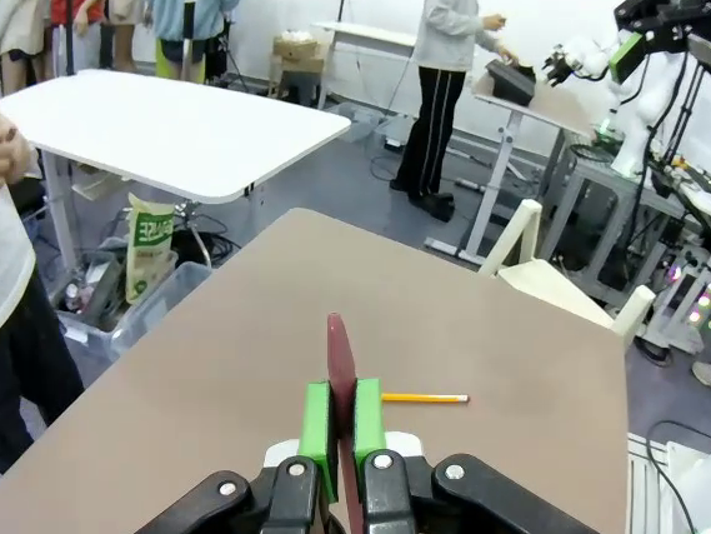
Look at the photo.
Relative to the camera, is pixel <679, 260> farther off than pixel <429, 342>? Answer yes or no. Yes
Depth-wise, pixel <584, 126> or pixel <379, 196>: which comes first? Pixel <584, 126> is nearer.
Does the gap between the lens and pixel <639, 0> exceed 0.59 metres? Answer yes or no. No
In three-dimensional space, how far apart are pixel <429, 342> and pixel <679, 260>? The distance is about 2.19 metres.
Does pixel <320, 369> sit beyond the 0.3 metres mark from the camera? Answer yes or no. Yes
